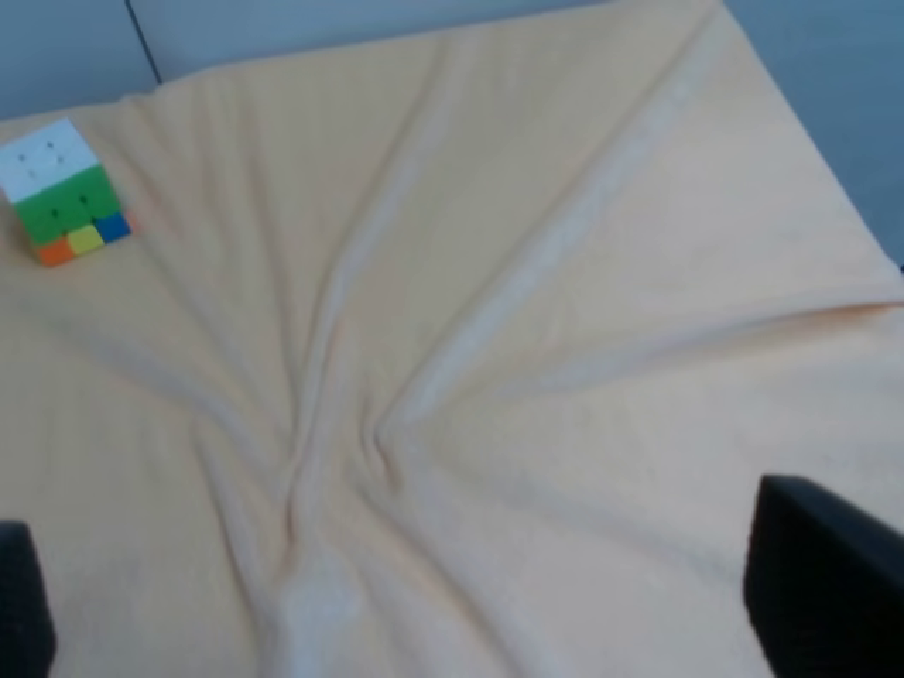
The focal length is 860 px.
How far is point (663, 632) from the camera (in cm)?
37.5
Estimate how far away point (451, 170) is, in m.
0.552
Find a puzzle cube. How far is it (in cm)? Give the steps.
Location: (54, 182)
Opposite edges: (29, 134), (88, 252)
Apparent span = √((88 − 29)² + (252 − 134)²) = 132 px
Physical span ≈ 7.6 cm
Depth = focal length × physical span ÷ apparent span = 860 × 7.6 ÷ 132 = 49.5 cm
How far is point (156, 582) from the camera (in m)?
0.405
